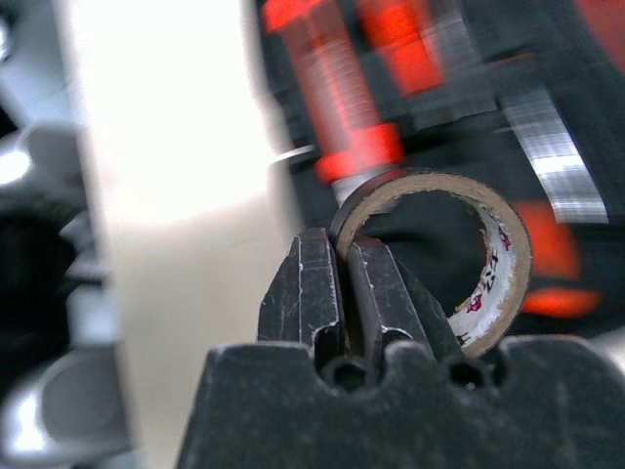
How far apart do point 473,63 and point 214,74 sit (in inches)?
5.98

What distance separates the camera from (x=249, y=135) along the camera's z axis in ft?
0.735

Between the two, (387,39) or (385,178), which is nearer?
(385,178)

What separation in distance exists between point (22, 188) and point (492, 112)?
41.7 cm

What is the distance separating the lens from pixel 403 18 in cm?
21.5

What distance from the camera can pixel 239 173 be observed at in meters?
0.219

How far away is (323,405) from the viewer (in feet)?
0.172

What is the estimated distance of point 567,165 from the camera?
0.179 meters

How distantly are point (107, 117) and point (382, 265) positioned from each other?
23.5 centimetres

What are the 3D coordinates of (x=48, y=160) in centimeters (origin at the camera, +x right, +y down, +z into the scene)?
(-24.2, -6.7, 35.6)

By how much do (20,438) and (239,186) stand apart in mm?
263

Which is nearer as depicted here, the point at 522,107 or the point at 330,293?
the point at 330,293

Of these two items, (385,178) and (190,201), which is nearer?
(385,178)

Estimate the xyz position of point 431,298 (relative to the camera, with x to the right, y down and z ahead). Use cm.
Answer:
(2.3, 1.2, 7.2)

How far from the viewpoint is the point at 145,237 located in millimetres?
216

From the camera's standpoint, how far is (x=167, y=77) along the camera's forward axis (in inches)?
9.85

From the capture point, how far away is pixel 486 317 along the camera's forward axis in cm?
9.9

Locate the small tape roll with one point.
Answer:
(459, 254)
